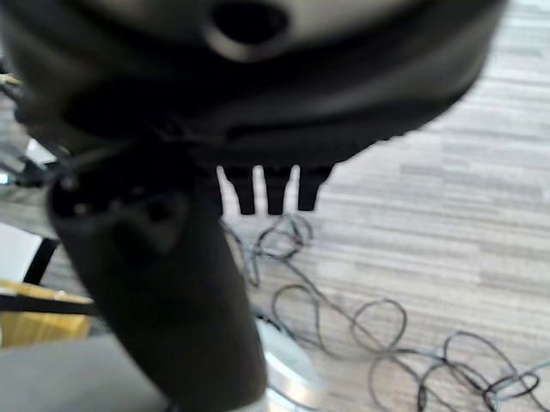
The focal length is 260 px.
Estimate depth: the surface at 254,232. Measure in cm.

61.6

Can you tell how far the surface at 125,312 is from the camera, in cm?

7.2

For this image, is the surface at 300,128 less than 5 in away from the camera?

Yes

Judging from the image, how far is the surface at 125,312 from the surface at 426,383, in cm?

57.2

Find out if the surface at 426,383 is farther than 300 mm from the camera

Yes

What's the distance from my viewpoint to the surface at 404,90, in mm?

52

